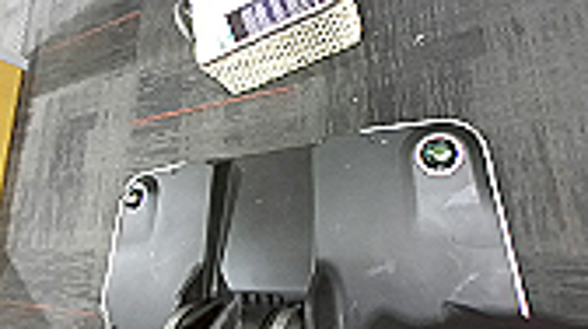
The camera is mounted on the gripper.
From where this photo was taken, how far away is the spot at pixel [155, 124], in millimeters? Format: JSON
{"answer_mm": 1014}

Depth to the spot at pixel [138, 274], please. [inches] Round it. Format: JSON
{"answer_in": 21}

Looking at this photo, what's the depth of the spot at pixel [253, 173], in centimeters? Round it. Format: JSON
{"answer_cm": 54}

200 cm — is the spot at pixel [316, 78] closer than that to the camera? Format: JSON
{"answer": true}

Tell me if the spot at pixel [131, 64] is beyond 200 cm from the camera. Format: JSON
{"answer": false}

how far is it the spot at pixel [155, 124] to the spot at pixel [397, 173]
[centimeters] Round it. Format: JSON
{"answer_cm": 85}

